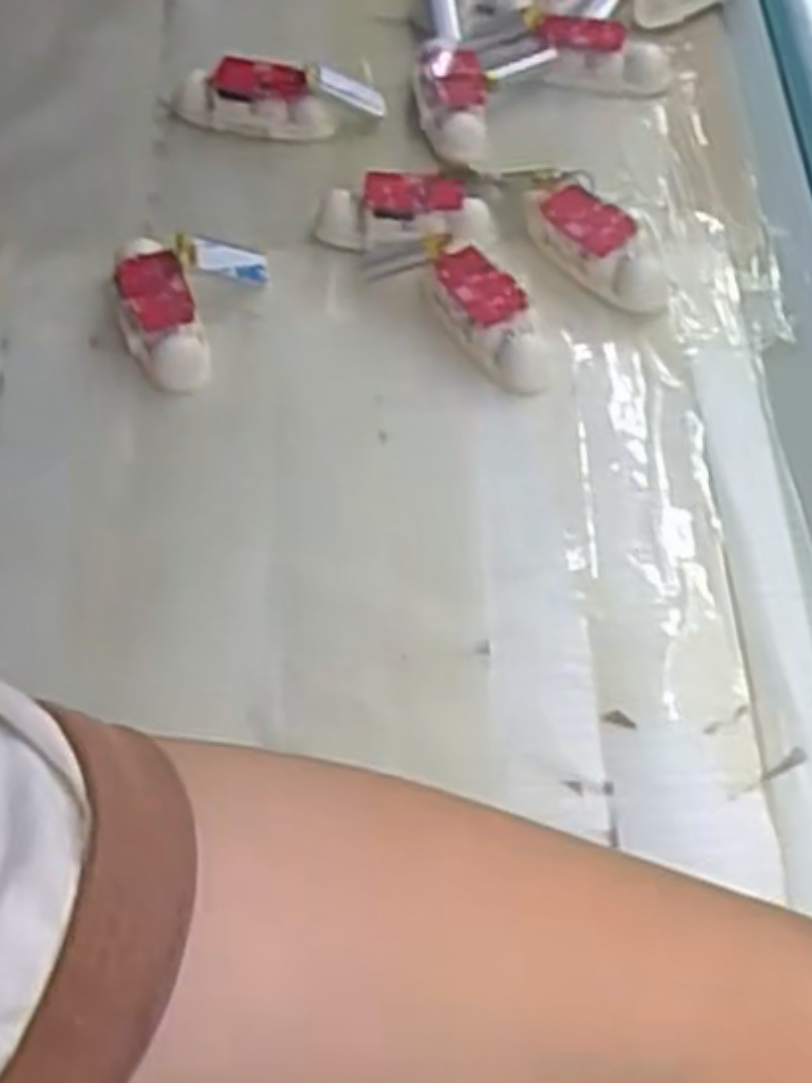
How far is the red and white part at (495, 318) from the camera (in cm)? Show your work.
Edge pixels: (438, 252), (547, 385)
Real size ≈ 5.9 cm
Size in pixels = sqrt((547 - 438)^2 + (385 - 252)^2) = 172 px
Focal length ≈ 1370 px
Distance = focal length * real size / size in pixels = 1370 * 5.9 / 172 = 47.0 cm
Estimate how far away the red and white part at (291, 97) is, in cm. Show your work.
Edge pixels: (178, 88), (385, 115)
Real size ≈ 8.5 cm
Size in pixels = sqrt((385 - 178)^2 + (115 - 88)^2) = 209 px
Distance = focal length * real size / size in pixels = 1370 * 8.5 / 209 = 55.7 cm
